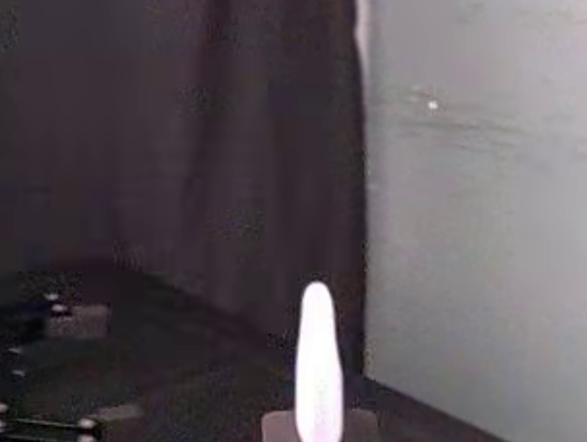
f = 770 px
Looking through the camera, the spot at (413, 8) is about 89 cm away.
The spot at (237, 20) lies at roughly 90 cm from the camera.
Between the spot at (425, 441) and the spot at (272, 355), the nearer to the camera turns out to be the spot at (425, 441).
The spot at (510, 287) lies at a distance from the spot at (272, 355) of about 34 cm.
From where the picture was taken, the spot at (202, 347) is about 69 cm away.
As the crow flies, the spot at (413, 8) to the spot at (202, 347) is 47 cm.
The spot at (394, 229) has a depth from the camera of 98 cm.
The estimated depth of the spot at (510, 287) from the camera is 88 cm.
